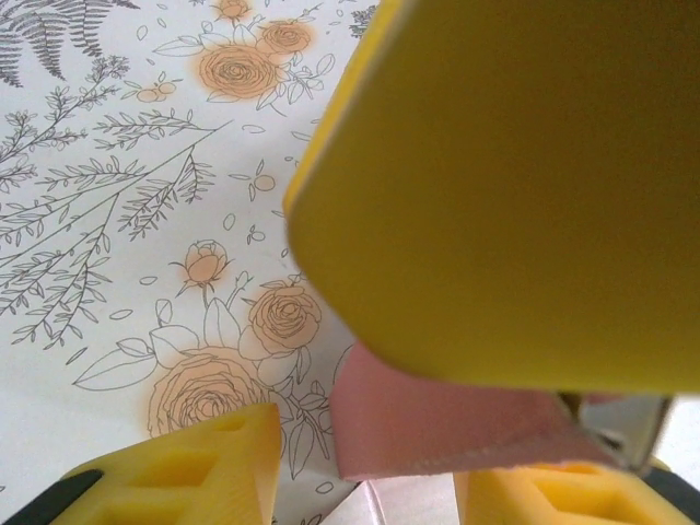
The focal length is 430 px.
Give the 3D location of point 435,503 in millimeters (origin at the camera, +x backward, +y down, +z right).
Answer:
(-140, 79, 27)

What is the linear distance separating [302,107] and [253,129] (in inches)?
1.19

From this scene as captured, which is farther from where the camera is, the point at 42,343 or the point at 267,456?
the point at 42,343

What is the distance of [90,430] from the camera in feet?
0.441

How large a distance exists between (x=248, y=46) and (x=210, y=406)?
0.639ft

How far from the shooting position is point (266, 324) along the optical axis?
0.527 feet

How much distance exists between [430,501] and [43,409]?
129 millimetres

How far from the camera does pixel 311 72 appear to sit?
235 mm

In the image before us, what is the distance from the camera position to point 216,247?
0.173 meters

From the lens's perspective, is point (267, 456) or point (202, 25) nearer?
point (267, 456)

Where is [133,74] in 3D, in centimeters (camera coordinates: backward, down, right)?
(-21.3, -9.5, -11.1)

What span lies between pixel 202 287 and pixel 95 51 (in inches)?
5.87

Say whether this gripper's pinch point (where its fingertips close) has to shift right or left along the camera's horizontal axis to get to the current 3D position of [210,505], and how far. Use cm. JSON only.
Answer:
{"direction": "left", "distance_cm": 2.1}

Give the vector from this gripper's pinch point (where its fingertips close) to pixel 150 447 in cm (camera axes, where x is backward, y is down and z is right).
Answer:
(2.3, -0.3, -3.6)

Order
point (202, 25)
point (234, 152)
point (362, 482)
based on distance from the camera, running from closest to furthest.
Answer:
point (362, 482) < point (234, 152) < point (202, 25)

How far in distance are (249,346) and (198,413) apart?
28 millimetres

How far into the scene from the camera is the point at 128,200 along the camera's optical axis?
177 mm

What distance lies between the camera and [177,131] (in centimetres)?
19.9

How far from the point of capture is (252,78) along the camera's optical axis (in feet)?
0.738

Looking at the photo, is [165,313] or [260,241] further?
[260,241]

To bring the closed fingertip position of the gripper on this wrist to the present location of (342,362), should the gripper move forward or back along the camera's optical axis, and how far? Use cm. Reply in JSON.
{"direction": "forward", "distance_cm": 6.4}

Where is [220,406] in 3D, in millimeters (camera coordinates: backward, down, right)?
(-144, 49, -45)

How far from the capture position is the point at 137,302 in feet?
0.515

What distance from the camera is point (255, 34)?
0.244 metres

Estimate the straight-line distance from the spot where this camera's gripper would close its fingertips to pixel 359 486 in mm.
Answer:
59

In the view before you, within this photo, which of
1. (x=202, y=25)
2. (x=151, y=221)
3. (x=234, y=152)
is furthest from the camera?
(x=202, y=25)
